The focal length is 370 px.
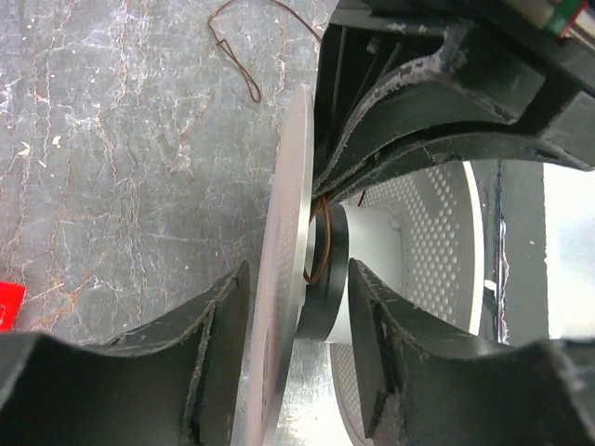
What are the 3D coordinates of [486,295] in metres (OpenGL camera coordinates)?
(0.171, -0.067, -0.339)

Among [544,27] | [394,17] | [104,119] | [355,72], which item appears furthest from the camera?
[104,119]

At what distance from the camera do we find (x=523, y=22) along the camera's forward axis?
6.2cm

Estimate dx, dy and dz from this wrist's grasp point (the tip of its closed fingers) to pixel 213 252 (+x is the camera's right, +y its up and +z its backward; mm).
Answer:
(-73, -4, -157)

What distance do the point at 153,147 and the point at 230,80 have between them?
0.324 ft

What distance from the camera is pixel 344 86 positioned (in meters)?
0.135

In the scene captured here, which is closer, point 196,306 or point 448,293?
point 196,306

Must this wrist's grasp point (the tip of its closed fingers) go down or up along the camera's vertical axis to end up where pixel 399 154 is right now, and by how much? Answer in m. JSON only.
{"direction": "up", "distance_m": 0.042}

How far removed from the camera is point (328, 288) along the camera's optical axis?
0.174 meters

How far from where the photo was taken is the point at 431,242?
158 mm

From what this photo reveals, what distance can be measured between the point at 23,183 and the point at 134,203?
8.7 centimetres

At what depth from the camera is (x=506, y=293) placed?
342 millimetres

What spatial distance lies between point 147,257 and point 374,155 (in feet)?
0.762

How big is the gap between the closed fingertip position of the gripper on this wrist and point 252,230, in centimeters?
17.3

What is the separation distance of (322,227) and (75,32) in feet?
1.055

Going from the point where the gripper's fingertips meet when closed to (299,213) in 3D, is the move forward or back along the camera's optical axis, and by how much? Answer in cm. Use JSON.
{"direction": "back", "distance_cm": 3.3}

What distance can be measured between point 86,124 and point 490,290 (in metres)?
0.395

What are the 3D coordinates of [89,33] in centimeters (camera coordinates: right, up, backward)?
(-20.0, 17.8, -33.7)

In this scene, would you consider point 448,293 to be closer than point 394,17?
No

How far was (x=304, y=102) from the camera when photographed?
14.7 cm

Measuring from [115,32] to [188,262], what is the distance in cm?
23.3

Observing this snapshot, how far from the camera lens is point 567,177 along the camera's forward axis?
39.2cm

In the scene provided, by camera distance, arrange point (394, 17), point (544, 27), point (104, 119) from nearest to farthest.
point (544, 27) → point (394, 17) → point (104, 119)

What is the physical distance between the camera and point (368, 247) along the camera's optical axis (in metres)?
0.181

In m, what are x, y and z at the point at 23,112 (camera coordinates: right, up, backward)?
(-0.238, 0.095, -0.307)

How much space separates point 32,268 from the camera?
0.910 ft

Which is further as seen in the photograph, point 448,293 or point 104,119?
point 104,119
